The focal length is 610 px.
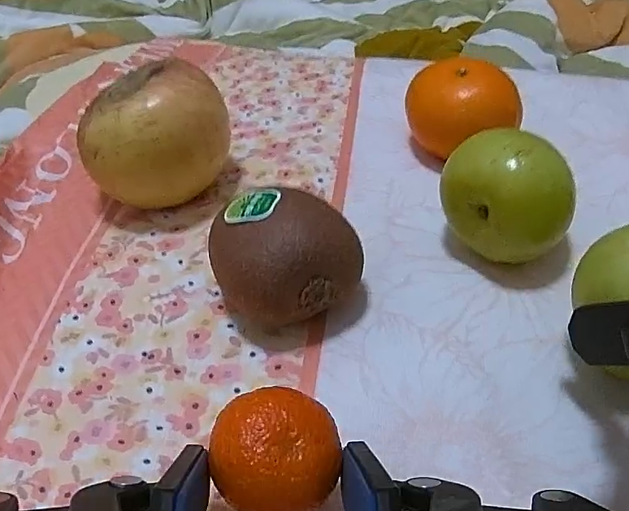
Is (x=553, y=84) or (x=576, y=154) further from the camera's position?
(x=553, y=84)

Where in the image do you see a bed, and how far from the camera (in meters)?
(440, 275), 0.241 meters

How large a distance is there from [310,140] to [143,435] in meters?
0.183

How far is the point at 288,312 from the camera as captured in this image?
0.210m

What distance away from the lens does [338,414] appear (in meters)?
0.196

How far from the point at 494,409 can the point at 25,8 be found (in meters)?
1.065

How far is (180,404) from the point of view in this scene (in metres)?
0.203

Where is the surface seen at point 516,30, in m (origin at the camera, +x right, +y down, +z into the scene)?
(0.277, -0.313, 0.764)

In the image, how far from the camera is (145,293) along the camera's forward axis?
245 millimetres

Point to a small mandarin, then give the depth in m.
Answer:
(275, 453), 0.149 m

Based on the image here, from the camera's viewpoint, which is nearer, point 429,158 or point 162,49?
point 429,158

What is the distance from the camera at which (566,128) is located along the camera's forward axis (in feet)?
1.045

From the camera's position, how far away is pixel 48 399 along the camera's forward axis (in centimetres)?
20.8

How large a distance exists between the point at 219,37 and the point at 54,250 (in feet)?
2.404

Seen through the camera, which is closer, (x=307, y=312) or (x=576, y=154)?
(x=307, y=312)

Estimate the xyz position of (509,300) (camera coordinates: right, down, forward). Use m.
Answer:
(0.076, 0.017, 0.228)

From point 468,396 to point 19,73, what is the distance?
0.864 metres

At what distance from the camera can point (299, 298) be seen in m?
0.207

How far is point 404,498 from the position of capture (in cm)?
11.1
